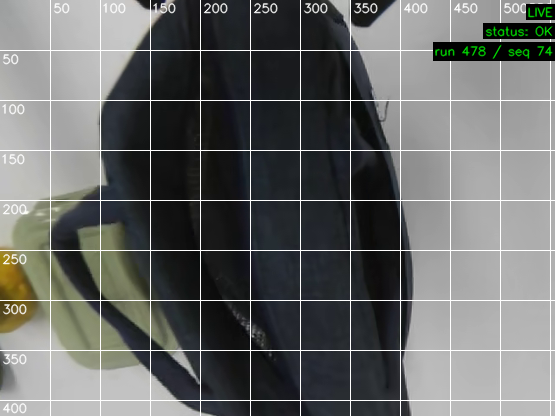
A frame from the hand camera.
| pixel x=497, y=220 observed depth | 0.376 m |
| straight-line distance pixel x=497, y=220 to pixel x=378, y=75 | 0.163 m |
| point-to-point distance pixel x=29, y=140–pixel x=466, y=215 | 0.390 m |
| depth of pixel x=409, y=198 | 0.375 m |
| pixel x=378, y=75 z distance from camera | 0.357 m |
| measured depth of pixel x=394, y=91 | 0.359 m |
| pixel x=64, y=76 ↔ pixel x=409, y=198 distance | 0.316 m |
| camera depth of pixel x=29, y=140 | 0.381 m |
